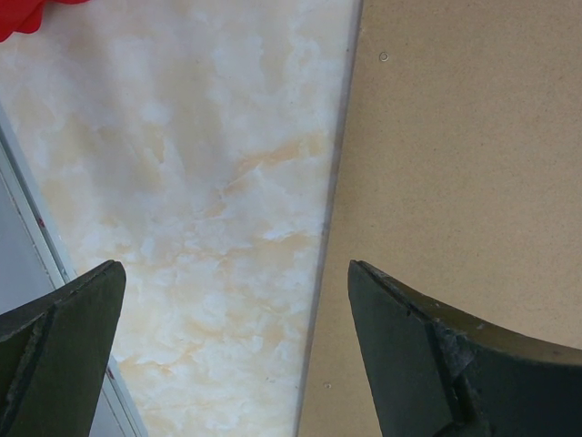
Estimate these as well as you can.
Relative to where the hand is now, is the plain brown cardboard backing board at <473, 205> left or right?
Right.

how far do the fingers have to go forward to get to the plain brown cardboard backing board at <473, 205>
55 millimetres.

